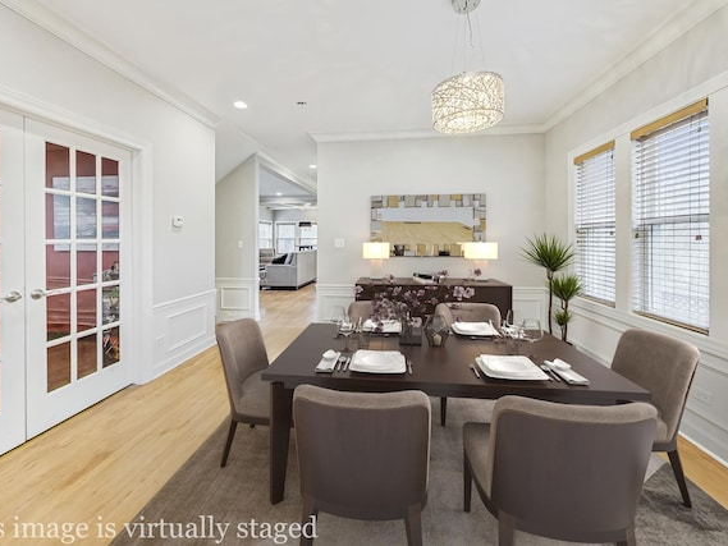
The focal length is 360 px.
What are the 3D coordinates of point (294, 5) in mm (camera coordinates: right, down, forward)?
(-439, -1694, 2274)

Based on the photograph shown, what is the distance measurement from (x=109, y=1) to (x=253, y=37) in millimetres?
877

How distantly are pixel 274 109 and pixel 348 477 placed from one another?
3818 mm

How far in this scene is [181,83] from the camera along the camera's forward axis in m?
3.31

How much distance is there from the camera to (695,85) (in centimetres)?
234

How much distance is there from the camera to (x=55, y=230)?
247cm

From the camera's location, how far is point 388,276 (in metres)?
4.48

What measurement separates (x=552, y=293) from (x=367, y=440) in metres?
3.48

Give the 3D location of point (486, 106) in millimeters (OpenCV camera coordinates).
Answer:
(759, -1029, 2237)

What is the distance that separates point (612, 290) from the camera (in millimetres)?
3351

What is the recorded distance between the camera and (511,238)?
4.62 m

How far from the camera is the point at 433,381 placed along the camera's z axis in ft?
4.86

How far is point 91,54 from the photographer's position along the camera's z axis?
2.61 meters

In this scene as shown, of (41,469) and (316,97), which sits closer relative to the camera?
(41,469)

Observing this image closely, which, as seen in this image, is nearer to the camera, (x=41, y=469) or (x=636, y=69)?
(x=41, y=469)

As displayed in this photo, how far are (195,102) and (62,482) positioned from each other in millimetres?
3425

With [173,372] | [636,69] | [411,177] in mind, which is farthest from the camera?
[411,177]

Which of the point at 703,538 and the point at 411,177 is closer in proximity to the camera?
the point at 703,538

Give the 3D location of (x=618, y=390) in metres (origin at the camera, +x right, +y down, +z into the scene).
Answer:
(0.98, 0.45, 1.40)

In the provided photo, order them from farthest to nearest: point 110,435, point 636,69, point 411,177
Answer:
point 411,177 > point 636,69 > point 110,435

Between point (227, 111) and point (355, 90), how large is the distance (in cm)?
155

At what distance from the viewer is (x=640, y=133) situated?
284 cm

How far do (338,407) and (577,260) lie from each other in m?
3.72
